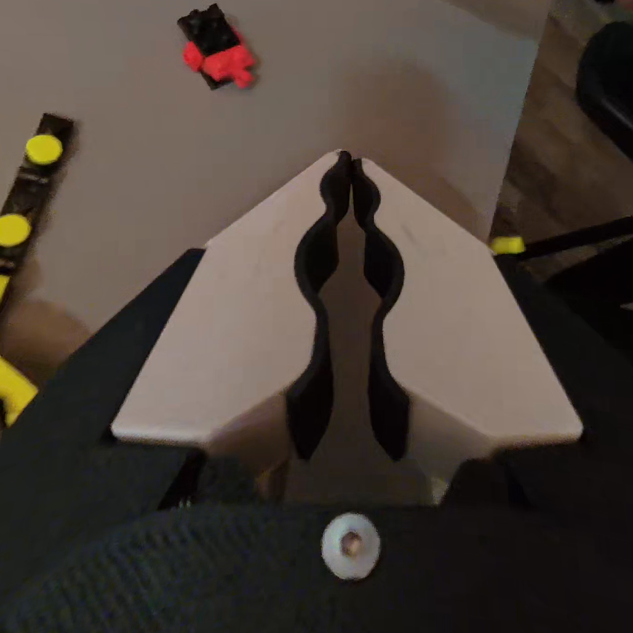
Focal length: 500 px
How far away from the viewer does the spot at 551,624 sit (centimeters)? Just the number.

5.1

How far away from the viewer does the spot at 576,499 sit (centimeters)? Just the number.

6.1

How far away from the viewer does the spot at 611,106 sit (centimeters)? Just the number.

23.1

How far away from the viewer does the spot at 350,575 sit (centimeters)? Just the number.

5.8

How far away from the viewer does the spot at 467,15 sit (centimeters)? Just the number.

23.0

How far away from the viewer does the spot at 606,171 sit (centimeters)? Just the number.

148.0

